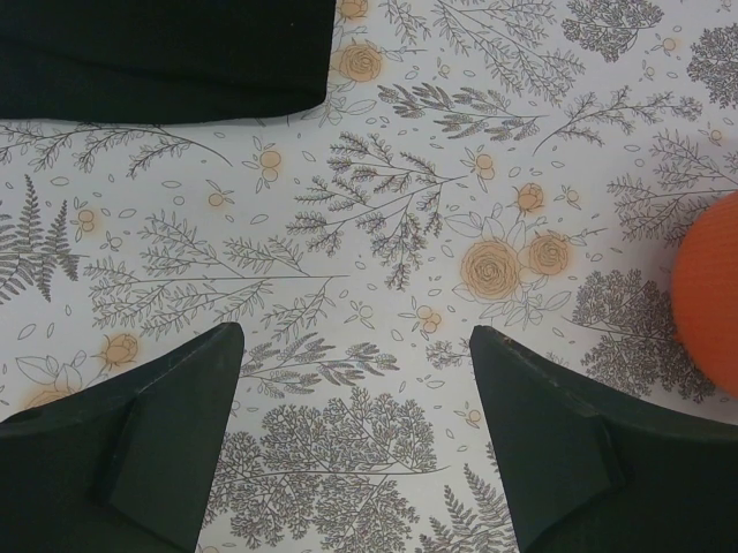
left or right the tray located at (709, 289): Right.
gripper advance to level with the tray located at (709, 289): 8 cm.
